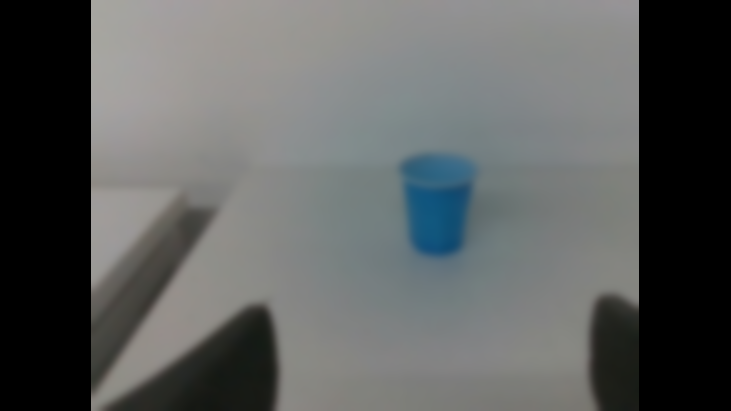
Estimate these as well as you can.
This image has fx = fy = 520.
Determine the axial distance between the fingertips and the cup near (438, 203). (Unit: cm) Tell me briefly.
Approximately 30.0 cm.
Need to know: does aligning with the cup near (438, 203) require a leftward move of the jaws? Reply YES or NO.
NO.
